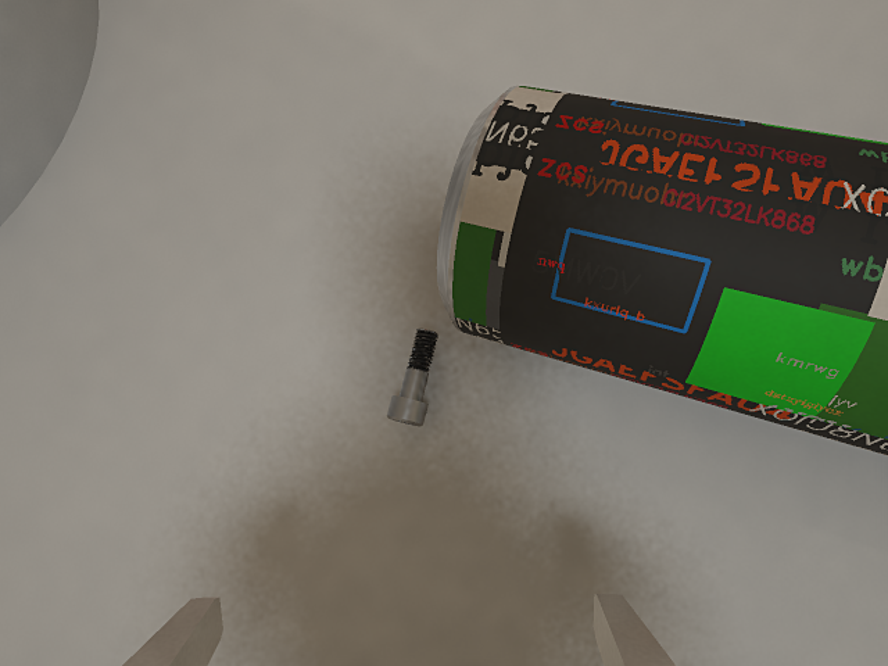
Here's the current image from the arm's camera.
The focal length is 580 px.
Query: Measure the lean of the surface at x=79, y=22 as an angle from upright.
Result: approx. 6 deg
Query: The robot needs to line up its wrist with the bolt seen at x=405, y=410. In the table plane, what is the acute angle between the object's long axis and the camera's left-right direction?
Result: approx. 76 deg
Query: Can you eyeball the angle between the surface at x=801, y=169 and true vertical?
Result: approx. 72 deg
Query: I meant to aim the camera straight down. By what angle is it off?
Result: approx. 19 deg
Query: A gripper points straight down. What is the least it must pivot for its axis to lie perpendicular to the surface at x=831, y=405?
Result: approx. 64 deg
